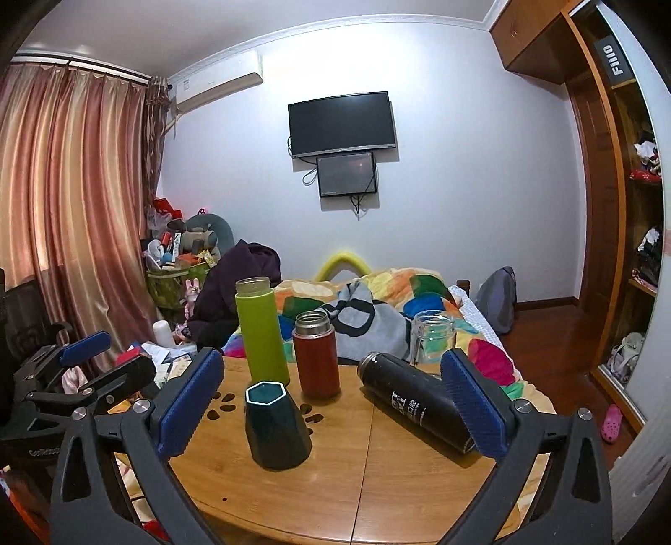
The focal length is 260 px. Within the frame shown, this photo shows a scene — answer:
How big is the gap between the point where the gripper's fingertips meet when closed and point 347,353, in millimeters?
459

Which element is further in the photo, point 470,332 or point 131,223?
point 131,223

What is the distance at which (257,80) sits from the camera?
159.7cm

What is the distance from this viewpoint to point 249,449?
26.0cm

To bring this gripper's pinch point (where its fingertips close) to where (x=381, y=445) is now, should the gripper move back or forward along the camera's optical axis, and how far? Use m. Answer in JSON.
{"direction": "forward", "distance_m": 0.130}

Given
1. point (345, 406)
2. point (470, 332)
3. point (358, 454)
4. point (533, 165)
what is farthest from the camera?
point (533, 165)

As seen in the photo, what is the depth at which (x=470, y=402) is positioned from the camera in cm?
8.0

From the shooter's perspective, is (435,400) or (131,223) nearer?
(435,400)

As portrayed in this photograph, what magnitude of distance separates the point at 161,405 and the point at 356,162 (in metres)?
1.81

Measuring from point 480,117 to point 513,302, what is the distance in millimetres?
1396

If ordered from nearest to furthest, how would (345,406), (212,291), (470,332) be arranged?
(345,406) < (470,332) < (212,291)

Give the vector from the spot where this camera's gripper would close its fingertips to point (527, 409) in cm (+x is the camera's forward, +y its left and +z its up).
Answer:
(-6.9, -6.6, -0.8)

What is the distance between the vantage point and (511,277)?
1.49m

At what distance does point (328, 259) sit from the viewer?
1.95 metres

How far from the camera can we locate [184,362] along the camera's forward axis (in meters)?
0.79

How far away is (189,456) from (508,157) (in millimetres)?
2272

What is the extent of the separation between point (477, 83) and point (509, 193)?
3.012 feet

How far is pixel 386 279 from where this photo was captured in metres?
1.12

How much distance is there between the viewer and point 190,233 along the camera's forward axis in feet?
6.16

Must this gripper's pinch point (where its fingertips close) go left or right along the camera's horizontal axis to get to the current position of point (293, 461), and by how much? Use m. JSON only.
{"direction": "left", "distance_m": 0.041}

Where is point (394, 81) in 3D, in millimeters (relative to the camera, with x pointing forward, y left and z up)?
(1469, -485, 1453)

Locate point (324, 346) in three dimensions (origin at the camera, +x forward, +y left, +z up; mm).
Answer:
(345, 6, -93)

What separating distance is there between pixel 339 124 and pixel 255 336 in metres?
1.70

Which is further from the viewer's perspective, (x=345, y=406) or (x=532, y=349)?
(x=532, y=349)

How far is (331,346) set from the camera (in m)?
0.35

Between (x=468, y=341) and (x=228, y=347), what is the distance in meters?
0.67

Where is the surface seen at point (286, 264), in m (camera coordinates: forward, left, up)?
(2.019, 0.337, 0.110)
